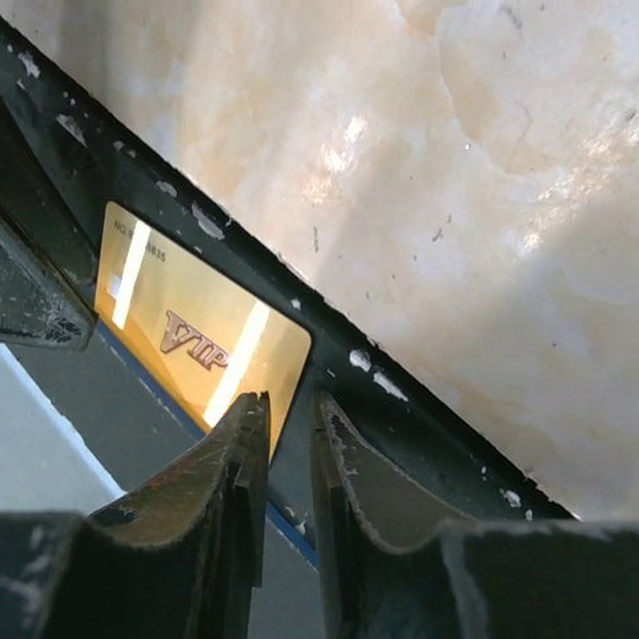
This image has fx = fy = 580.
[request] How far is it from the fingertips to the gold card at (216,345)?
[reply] 3.3 centimeters.
